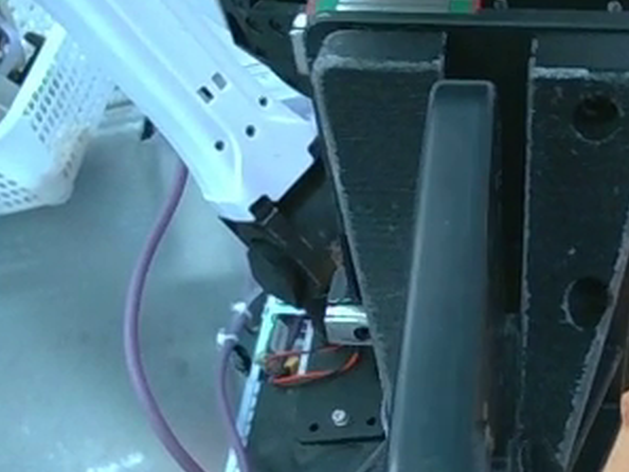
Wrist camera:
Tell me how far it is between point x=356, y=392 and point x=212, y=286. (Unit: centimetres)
18.1 centimetres.
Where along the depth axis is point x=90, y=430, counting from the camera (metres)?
0.689 metres.
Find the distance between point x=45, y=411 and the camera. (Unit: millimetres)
723 millimetres.
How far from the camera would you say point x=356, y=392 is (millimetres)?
597 millimetres.
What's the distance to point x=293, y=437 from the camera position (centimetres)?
60.2 centimetres.
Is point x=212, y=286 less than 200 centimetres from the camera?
Yes.
